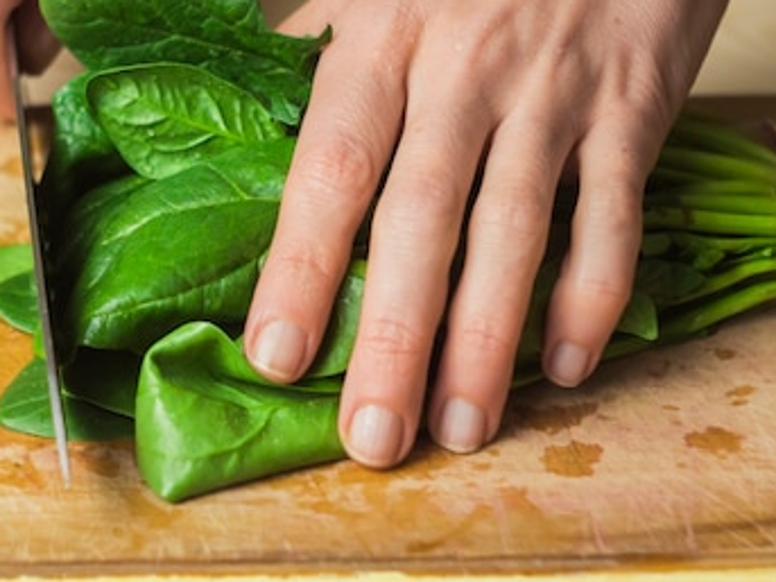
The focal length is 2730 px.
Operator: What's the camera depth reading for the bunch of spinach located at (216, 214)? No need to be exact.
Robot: About 60 centimetres.
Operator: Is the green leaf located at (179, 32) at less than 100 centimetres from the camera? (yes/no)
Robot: Yes.
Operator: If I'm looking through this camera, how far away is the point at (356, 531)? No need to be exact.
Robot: About 58 centimetres.
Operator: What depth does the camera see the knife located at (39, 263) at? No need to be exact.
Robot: About 60 centimetres.
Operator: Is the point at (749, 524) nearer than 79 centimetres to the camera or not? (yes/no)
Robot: Yes.
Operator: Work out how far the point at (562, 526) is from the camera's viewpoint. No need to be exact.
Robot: About 58 centimetres.
